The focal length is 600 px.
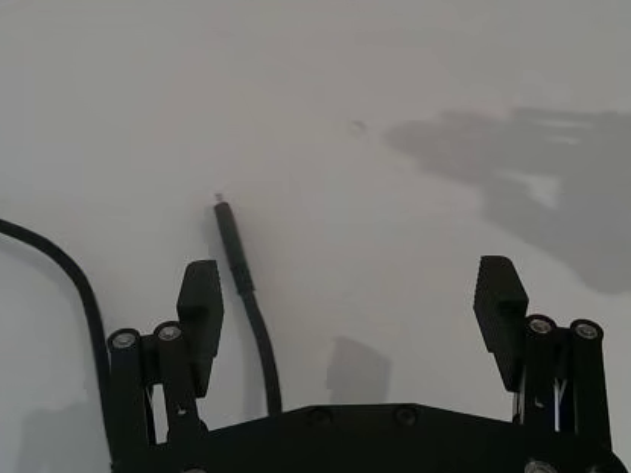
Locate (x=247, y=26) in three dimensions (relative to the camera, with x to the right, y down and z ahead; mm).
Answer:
(-37, -113, 321)

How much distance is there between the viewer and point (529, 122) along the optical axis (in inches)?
11.12

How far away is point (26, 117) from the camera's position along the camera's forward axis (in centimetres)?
27.4

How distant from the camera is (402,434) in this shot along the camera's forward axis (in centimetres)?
11.0

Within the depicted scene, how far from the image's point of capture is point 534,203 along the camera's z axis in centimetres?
25.4

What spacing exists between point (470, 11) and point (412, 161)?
0.411 ft

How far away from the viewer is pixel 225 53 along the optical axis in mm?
307

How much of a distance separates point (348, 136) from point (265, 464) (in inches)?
7.51

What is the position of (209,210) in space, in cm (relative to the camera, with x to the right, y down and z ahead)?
(-4.4, -1.1, 24.7)

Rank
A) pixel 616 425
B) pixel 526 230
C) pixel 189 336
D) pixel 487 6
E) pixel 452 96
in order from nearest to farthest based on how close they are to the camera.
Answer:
1. pixel 189 336
2. pixel 616 425
3. pixel 526 230
4. pixel 452 96
5. pixel 487 6

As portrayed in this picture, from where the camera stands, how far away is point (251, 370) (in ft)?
0.681

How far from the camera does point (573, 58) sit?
1.022ft

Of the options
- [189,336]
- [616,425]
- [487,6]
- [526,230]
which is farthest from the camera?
[487,6]

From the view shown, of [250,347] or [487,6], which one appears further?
[487,6]

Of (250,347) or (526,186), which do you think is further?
(526,186)

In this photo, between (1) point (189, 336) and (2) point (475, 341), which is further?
(2) point (475, 341)

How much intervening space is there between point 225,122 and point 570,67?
7.12 inches

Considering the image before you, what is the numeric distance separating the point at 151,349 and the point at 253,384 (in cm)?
6.6

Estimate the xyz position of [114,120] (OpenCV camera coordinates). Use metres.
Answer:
(-0.092, -0.053, 0.275)

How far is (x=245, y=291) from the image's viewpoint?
0.223 m

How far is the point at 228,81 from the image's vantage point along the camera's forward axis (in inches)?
11.57

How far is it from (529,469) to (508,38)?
272 millimetres

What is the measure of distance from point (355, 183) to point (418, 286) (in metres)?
0.056
